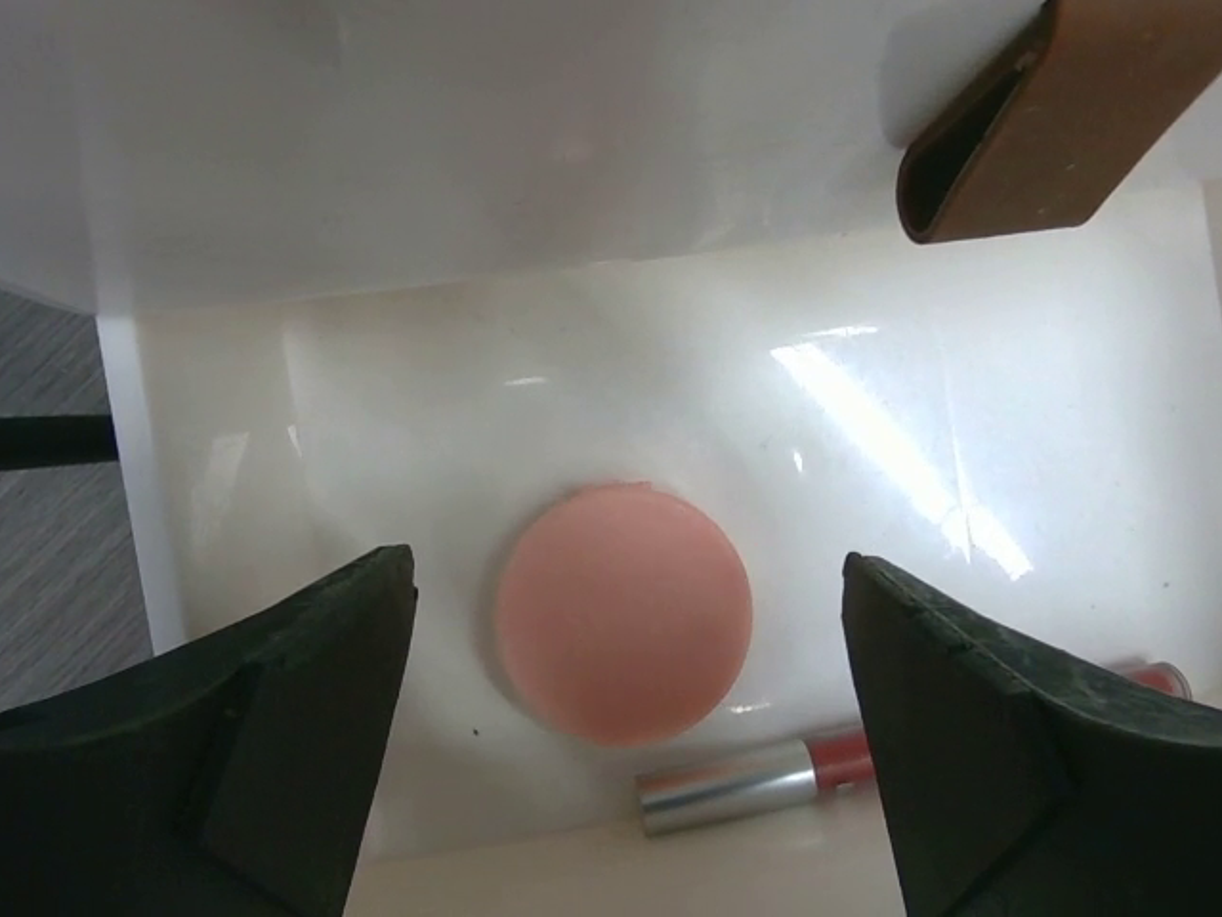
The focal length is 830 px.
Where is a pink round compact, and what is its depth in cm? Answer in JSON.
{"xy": [625, 593], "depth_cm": 17.8}
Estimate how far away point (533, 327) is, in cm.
18.3
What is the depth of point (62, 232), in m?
0.09
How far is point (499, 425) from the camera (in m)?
0.18
